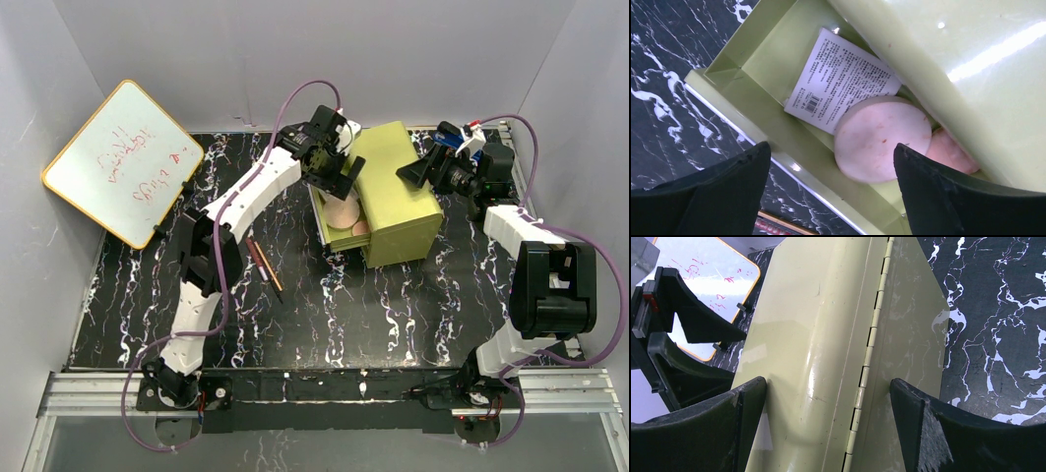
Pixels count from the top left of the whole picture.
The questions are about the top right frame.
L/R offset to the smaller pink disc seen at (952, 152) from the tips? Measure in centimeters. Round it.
11 centimeters right.
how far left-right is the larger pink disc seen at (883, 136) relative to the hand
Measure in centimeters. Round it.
4 centimeters right.
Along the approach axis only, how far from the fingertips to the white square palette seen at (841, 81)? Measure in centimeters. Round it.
5 centimeters.
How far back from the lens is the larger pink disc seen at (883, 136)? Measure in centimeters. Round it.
18 centimeters.
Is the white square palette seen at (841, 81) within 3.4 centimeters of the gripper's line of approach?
Yes.
